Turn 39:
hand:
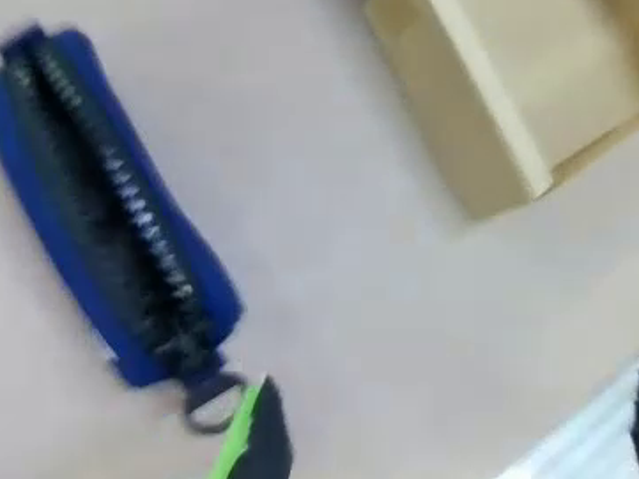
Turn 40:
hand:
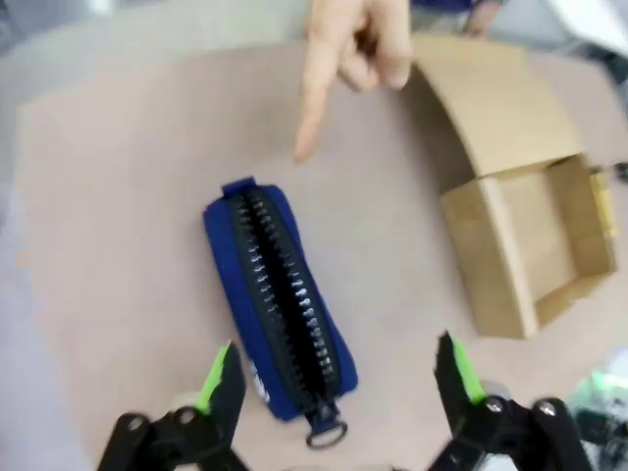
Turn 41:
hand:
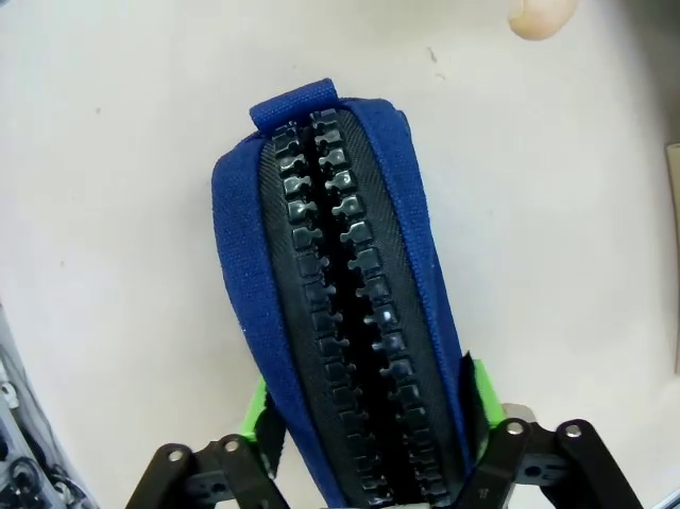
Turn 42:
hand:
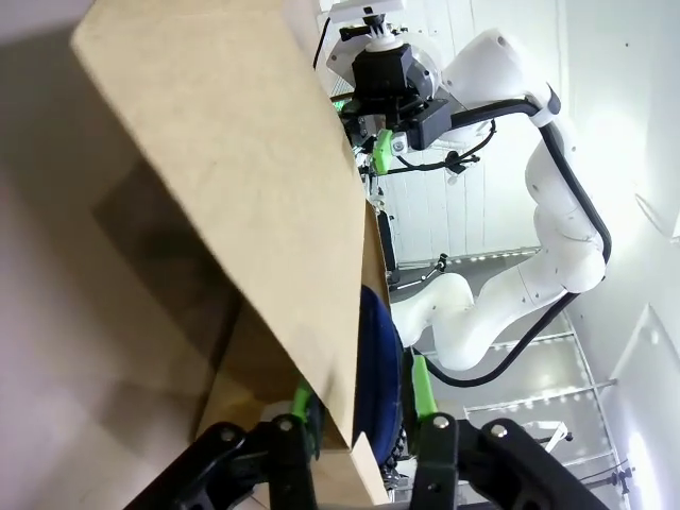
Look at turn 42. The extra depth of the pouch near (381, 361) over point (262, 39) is 5.4 in.
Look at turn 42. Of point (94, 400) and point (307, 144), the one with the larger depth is point (307, 144).
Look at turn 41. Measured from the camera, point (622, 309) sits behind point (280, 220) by 3.8 in.
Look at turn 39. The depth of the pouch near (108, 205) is 12.1 in.
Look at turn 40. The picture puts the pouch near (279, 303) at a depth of 10.3 in.
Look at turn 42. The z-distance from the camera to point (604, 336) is 105.4 in.
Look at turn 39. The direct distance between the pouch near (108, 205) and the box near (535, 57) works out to 14.7 in.
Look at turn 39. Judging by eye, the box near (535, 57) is 19.9 in from the camera.
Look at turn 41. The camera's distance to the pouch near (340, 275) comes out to 4.3 in.
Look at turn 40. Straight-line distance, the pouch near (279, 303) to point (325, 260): 4.9 in.
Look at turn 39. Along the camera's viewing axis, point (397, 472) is 16.9 in out.
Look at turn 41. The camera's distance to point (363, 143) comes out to 4.2 in.
